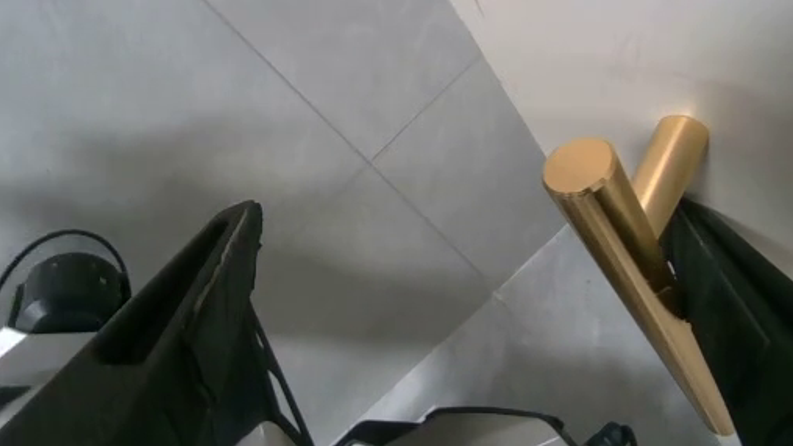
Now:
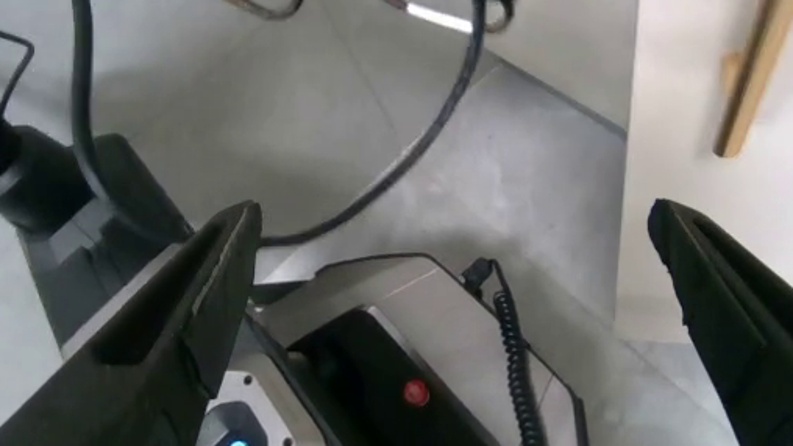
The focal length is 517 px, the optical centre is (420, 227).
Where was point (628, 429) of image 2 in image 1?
out of view
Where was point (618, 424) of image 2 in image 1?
out of view
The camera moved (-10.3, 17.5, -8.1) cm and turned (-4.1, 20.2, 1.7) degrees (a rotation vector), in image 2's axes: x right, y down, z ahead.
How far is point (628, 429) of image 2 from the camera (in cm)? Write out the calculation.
Same point in image 1: out of view, so can't triangulate
Depth ~ 69.7 cm
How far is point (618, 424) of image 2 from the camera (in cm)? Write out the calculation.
Same point in image 1: out of view, so can't triangulate
Depth ~ 70.4 cm
